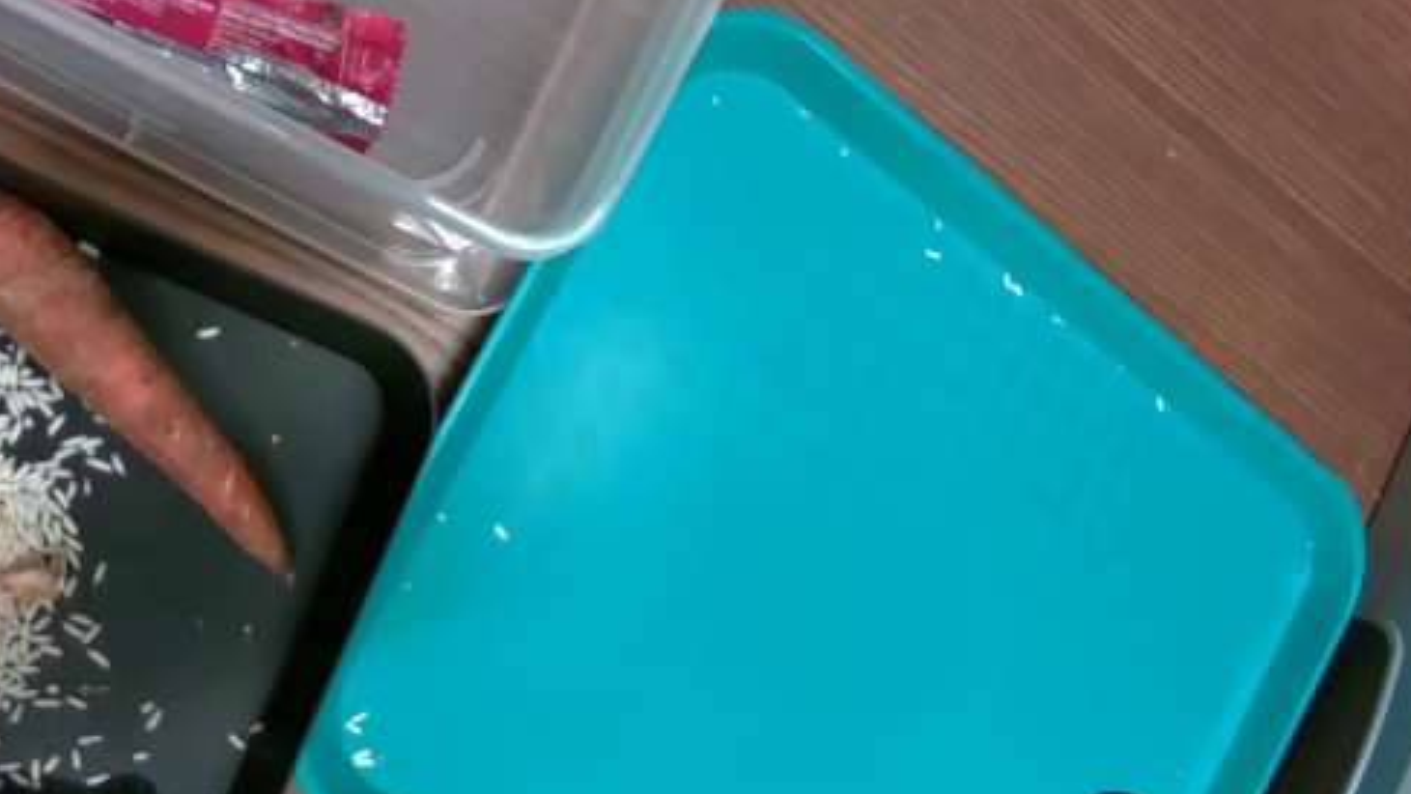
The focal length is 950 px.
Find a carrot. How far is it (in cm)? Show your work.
Position in the image: (30, 279)
Edge pixels: (97, 413), (156, 354)
Size in the image = sqrt((156 - 97)^2 + (413 - 354)^2) = 83 px
True size: about 2.2 cm
Depth = focal length * true size / size in the image = 950 * 2.2 / 83 = 25.2 cm
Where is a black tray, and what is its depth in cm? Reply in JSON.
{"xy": [308, 378], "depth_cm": 28.1}
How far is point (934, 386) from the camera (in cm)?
35.6
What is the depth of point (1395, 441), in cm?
44.9
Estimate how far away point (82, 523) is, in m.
0.267
